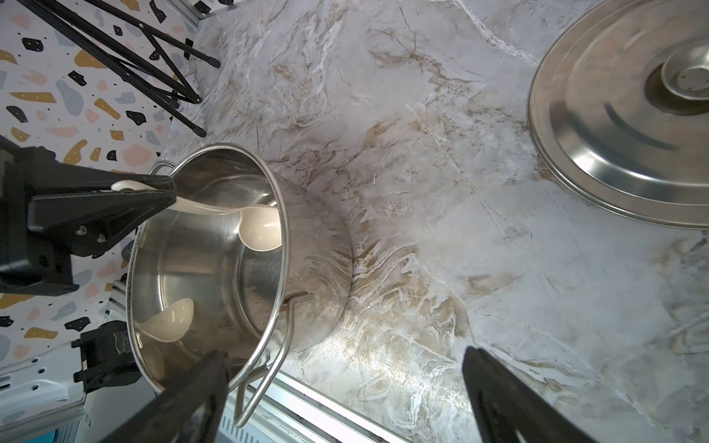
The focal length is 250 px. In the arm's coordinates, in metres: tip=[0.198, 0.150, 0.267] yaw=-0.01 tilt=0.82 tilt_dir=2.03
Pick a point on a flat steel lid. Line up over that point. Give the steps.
Flat steel lid: pixel (621, 126)
Where the gripper would land: (438, 310)
Error right in the picture: about 0.199 m
Error up in the picture: about 0.181 m
Picture right, in the arm's axes = (cos(yaw), sin(yaw)) = (cos(-0.01), sin(-0.01)) = (1.000, -0.010)
Picture up, in the arm's axes = (-sin(yaw), cos(yaw)) = (0.010, 1.000)
Move = error right * picture right + error up * picture up = 0.199 * (1.000, -0.010) + 0.181 * (0.010, 1.000) = (0.201, 0.179) m
Goal = tip + move = (0.198, 0.150) + (0.201, 0.179) = (0.399, 0.329) m
Length of the move = sqrt(0.201^2 + 0.179^2) = 0.269 m
Lined up already (within 0.02 m)? 0.269 >= 0.02, so no
